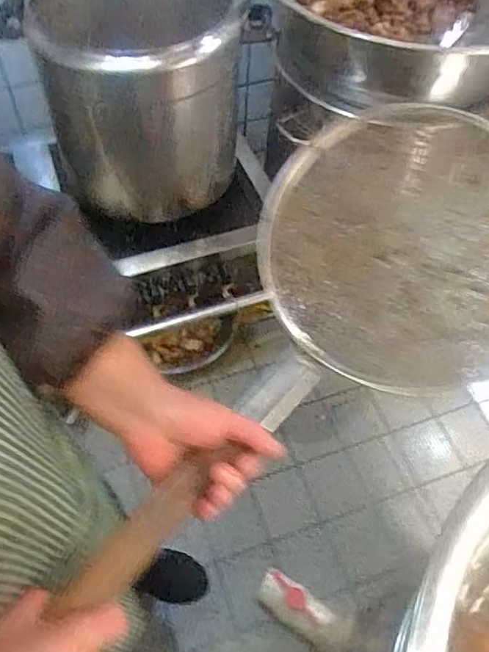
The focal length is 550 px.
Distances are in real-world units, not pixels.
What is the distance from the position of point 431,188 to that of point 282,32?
880mm

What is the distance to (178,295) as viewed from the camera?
4.459 ft

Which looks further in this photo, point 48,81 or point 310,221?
point 48,81

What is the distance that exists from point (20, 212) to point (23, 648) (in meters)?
0.293

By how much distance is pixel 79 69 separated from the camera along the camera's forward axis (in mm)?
1015

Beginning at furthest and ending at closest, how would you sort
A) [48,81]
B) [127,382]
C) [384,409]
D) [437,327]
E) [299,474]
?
1. [384,409]
2. [299,474]
3. [48,81]
4. [437,327]
5. [127,382]

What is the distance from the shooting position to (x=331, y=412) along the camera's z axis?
158.3 centimetres

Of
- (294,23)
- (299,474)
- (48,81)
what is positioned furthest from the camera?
(299,474)

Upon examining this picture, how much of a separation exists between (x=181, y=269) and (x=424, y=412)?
2.612 ft

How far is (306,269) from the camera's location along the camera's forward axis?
58.3 centimetres

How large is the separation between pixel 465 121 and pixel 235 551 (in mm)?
1109

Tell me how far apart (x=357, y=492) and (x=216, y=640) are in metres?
0.493

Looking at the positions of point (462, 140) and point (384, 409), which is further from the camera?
point (384, 409)

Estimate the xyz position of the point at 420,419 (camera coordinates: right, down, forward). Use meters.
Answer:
(0.494, 0.262, 1.568)

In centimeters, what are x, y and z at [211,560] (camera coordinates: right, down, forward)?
(-8.0, 56.3, 133.2)

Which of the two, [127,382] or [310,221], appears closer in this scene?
[127,382]

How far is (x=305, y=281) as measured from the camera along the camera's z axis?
0.580 m

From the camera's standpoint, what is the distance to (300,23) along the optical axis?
1217mm

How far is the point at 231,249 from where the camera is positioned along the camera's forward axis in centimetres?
138.5

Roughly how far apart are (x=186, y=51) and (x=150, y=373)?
84.8 cm

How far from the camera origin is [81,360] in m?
0.411

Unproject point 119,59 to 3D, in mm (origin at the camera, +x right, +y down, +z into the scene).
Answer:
(-234, -500, 995)

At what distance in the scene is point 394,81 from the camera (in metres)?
1.264
